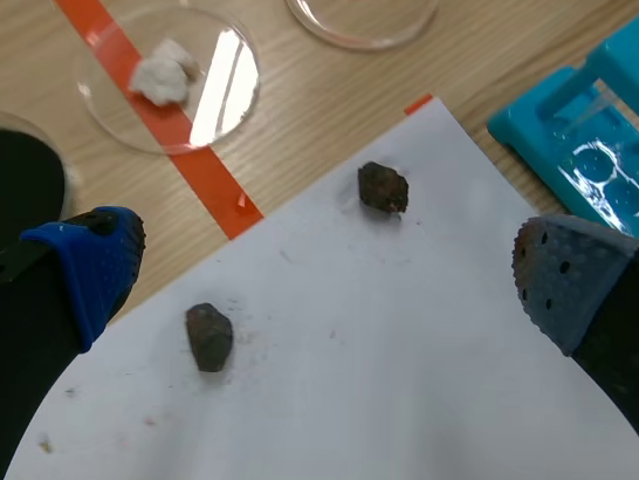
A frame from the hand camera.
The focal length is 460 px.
the darker mineral seen at (208, 328) major axis length: 29 millimetres
true width of the darker mineral seen at (208, 328): 18 millimetres
